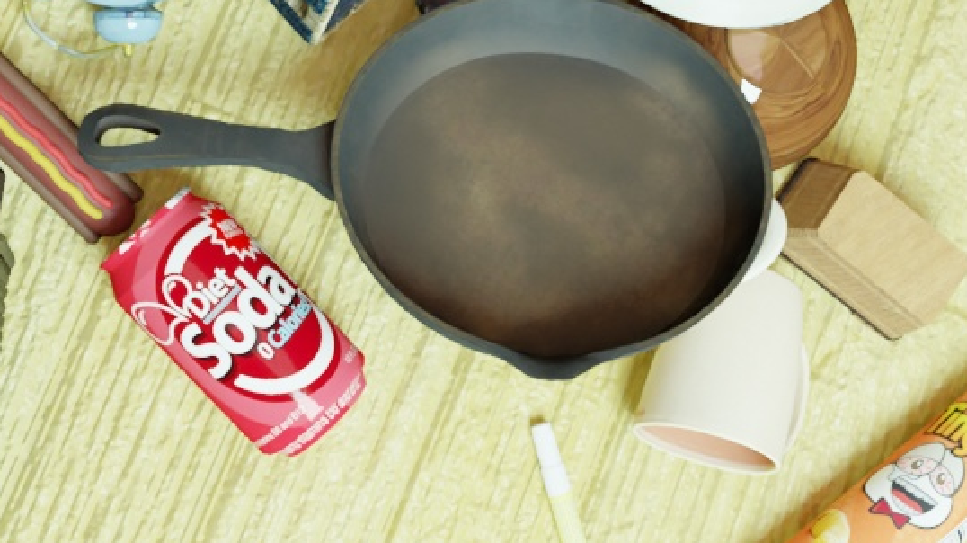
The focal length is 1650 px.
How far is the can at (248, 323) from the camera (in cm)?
87.1
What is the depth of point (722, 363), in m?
0.895
